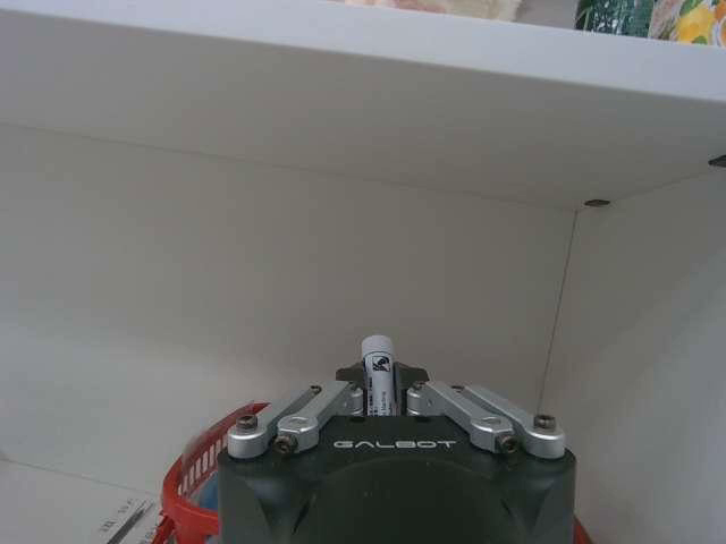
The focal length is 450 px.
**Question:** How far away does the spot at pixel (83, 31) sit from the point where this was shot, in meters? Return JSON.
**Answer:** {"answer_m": 0.17}

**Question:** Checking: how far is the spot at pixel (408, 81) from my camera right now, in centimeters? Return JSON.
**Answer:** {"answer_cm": 17}

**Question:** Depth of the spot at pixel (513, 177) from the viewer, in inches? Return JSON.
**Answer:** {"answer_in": 12}

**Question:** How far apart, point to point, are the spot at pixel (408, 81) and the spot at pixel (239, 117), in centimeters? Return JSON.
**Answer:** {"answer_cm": 13}

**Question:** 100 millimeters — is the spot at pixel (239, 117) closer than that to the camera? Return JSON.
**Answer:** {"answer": false}

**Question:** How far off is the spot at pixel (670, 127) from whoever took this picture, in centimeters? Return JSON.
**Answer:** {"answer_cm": 17}

